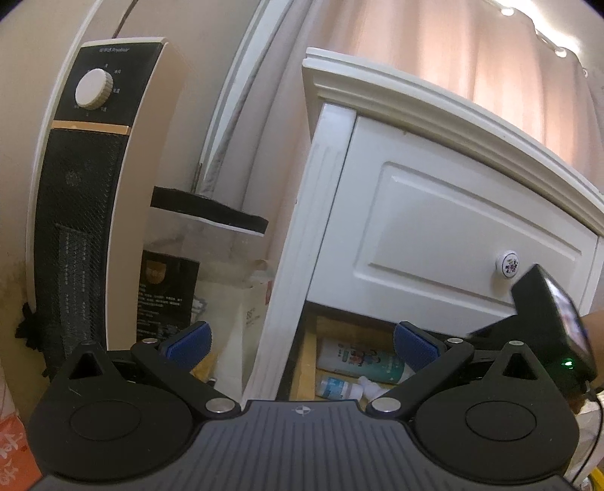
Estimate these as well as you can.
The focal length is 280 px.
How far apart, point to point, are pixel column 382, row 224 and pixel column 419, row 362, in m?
0.170 meters
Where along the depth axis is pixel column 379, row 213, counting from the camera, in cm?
25.8 centimeters
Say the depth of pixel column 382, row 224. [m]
0.259 meters
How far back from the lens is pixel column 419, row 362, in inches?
4.3 inches
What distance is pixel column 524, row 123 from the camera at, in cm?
61.2 centimeters
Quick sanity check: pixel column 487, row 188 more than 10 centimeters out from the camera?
yes
